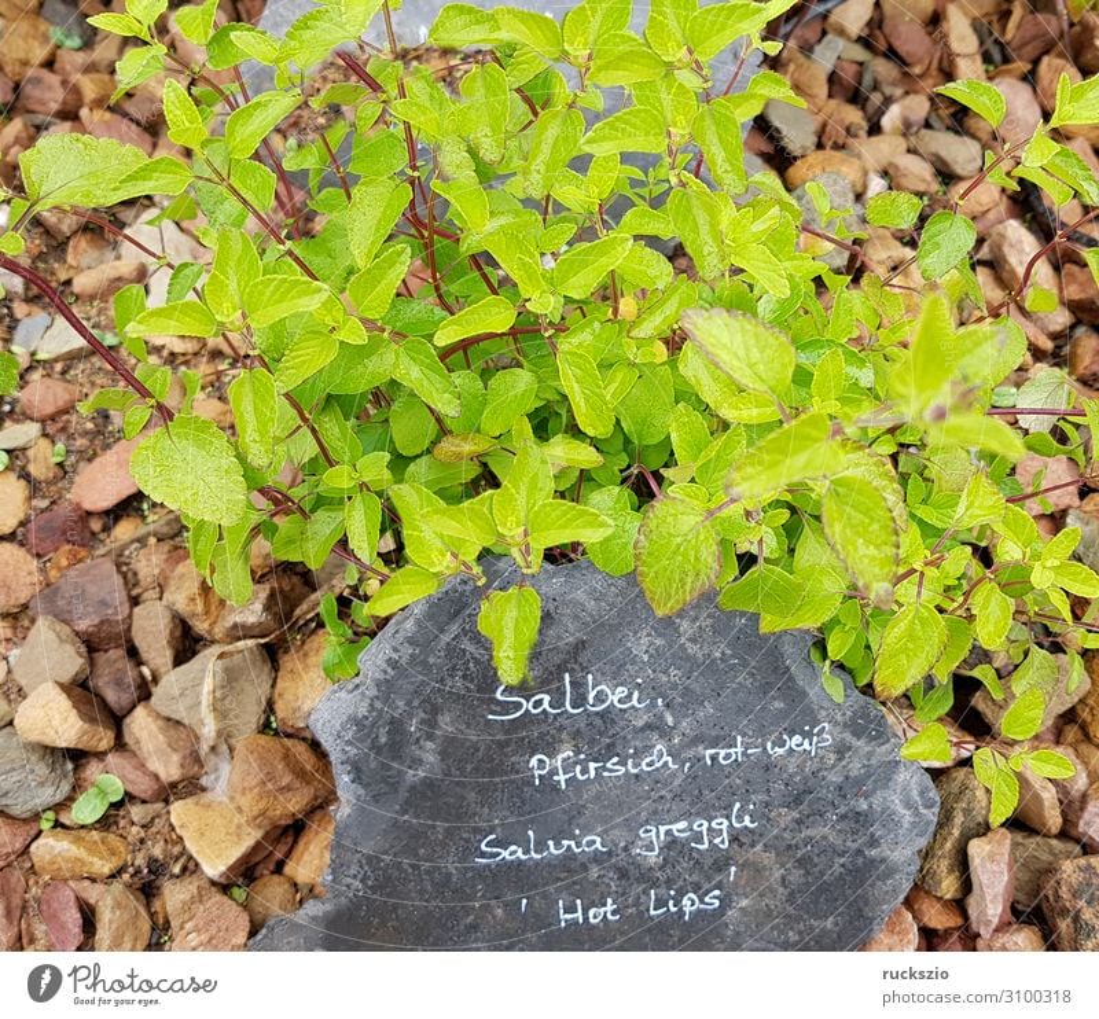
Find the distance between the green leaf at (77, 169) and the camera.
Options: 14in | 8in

14in

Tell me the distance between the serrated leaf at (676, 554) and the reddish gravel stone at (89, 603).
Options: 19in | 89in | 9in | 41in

9in

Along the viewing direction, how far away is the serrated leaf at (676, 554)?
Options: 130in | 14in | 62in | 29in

14in

